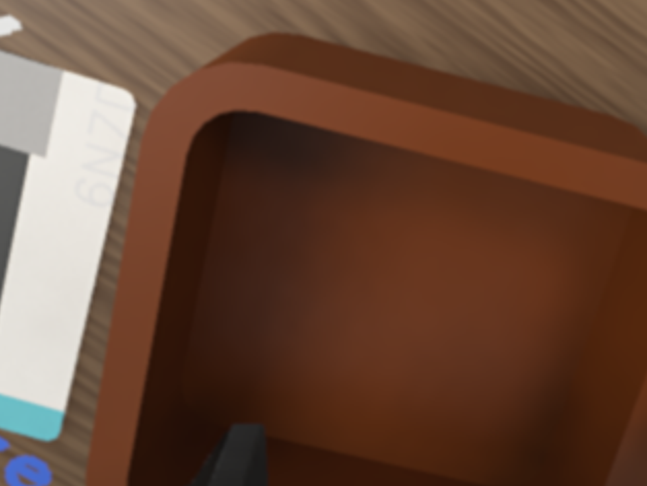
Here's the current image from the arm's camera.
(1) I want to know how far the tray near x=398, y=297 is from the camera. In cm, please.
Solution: 19.6 cm
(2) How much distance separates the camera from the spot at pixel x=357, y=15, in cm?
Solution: 18.0 cm
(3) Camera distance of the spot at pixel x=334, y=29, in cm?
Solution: 18.2 cm
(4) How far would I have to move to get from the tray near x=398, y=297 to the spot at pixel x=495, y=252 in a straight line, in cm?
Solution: 2.3 cm
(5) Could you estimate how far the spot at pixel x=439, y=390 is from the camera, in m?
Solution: 0.203 m
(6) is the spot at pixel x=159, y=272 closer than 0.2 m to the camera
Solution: Yes
